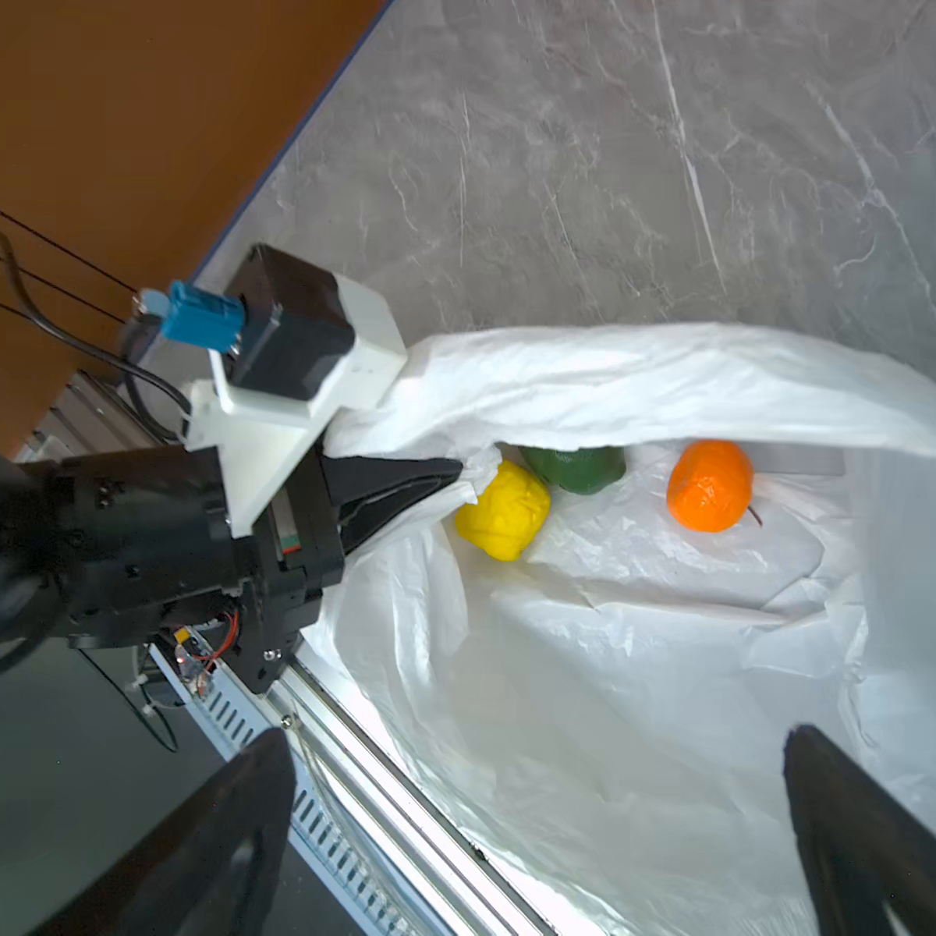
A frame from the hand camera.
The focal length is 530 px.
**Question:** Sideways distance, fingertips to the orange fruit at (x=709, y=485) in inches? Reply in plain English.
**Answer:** Compared with the fingertips, the orange fruit at (x=709, y=485) sits off to the side by 4.4 inches right.

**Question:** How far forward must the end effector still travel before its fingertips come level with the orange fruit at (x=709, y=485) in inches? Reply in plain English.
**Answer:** For the fingertips to be even with the orange fruit at (x=709, y=485), the arm must advance 9.8 inches.

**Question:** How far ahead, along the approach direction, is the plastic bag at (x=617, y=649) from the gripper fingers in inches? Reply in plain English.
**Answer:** Only counting the approach direction, the plastic bag at (x=617, y=649) is forward of the fingertip plane by 8.8 inches.

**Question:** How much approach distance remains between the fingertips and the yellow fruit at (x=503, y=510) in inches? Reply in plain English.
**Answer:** Projected onto the approach axis, the distance from the fingertips to the yellow fruit at (x=503, y=510) comes to 10.3 inches.

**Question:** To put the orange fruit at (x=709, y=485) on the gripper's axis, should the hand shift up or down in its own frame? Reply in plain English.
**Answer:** In the gripper frame, the vertical direction toward the orange fruit at (x=709, y=485) is down.

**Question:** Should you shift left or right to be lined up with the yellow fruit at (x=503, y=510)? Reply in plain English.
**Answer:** The lateral correction needed for the yellow fruit at (x=503, y=510) is to the left.

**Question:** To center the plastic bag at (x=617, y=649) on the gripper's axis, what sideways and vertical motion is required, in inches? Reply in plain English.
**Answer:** Aligning the claw with the plastic bag at (x=617, y=649) in the tool frame takes 2.1 inches right and 7.8 inches down.

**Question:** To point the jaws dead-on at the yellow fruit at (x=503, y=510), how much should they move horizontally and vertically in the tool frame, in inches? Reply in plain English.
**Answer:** The sideways and vertical offset from the gripper's axis to the yellow fruit at (x=503, y=510) is 1.2 inches left and 4.4 inches down.

